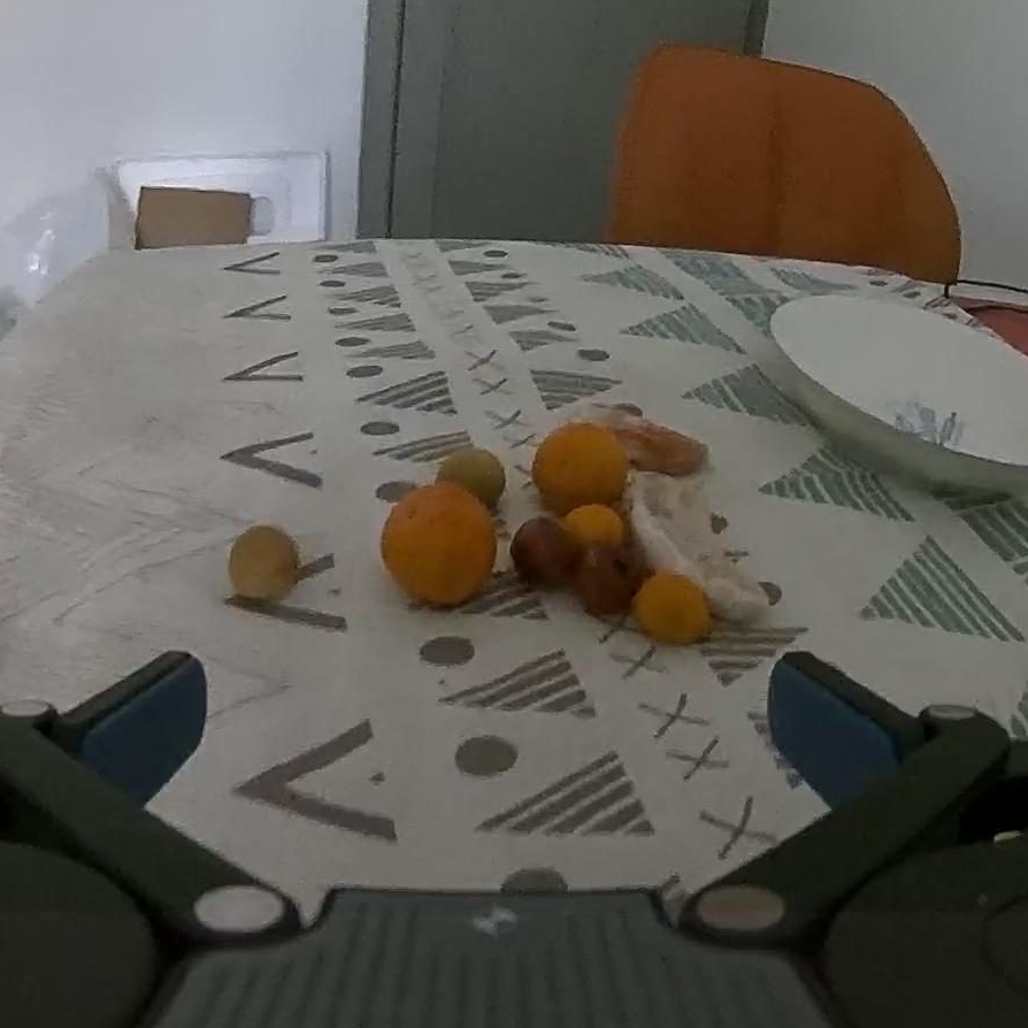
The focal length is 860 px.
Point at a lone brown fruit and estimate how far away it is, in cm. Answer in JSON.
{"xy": [262, 562], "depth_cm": 28.7}
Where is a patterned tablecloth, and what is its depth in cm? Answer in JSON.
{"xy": [386, 332], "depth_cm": 48.5}
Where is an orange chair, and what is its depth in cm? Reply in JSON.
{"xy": [777, 171], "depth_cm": 93.6}
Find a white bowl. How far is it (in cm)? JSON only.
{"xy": [1007, 436], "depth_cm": 44.1}
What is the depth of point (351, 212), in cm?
177.6
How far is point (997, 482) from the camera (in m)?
0.367
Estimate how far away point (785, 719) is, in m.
0.128
